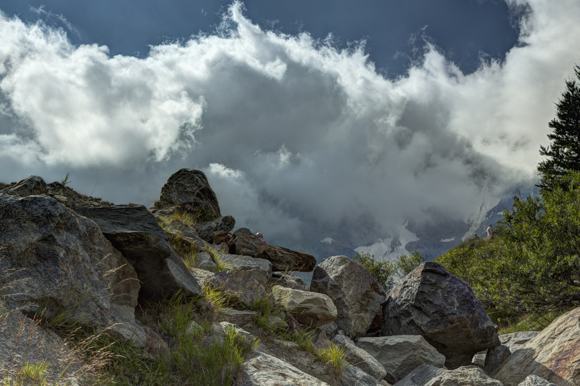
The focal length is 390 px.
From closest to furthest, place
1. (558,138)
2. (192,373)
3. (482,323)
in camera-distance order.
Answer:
(192,373)
(482,323)
(558,138)

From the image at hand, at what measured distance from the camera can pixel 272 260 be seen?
41.6 feet

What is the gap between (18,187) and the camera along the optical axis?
690cm

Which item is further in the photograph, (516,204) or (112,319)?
(516,204)

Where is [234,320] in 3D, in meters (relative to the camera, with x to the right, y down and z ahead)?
(-1.10, 2.52, 7.58)

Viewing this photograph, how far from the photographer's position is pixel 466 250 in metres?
33.6

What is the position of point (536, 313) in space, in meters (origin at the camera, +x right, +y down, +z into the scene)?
(9.53, 4.69, 15.03)

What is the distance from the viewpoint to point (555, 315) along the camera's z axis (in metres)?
14.4

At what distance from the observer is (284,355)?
7263mm

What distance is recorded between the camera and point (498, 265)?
15.9 meters

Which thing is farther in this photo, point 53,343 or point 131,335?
point 131,335

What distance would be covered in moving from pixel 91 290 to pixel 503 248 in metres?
17.1

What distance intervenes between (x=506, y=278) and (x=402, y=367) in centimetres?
879

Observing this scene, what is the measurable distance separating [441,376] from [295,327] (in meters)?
3.09

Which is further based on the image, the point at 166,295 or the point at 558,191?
the point at 558,191

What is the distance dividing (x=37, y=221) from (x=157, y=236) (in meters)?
1.87

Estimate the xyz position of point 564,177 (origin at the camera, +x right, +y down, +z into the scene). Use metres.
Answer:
(14.07, -0.78, 20.18)

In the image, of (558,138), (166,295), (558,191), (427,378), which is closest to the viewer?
(166,295)

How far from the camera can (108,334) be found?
15.9ft

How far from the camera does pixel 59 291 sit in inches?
190

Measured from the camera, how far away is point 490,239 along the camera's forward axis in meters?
45.8

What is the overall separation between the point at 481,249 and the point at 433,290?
1233 centimetres

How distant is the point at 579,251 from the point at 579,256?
197mm
